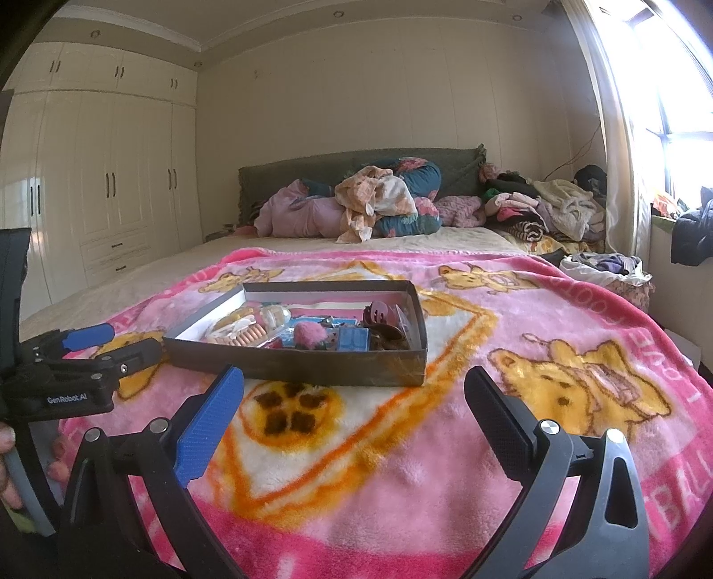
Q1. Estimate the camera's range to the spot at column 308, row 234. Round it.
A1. It's 5 feet away.

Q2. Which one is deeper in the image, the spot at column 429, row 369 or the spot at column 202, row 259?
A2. It's the spot at column 202, row 259.

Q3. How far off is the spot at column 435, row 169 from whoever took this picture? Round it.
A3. Maybe 5 feet.

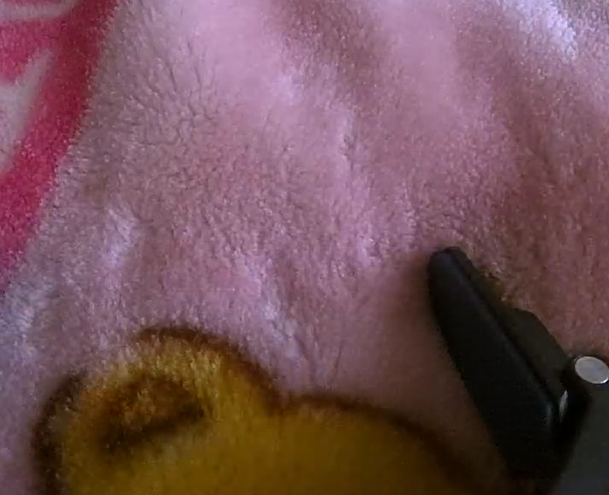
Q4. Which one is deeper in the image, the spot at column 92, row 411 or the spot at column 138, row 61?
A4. It's the spot at column 138, row 61.

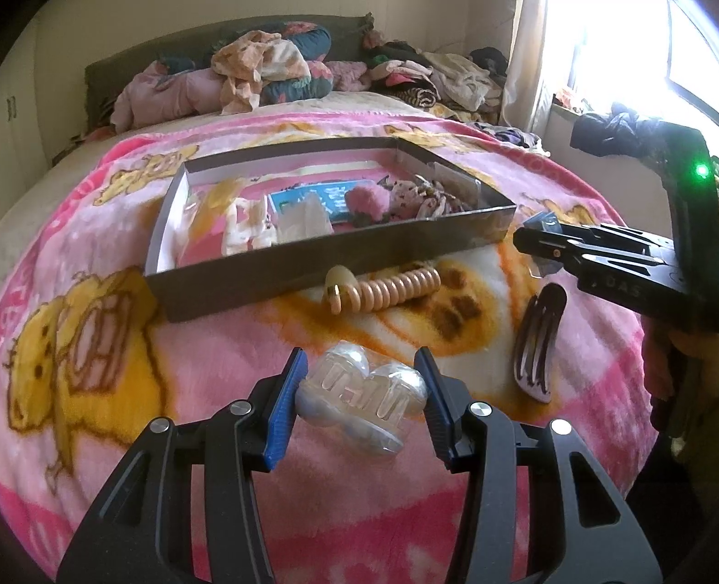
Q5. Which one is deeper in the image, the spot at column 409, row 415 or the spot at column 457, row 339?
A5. It's the spot at column 457, row 339.

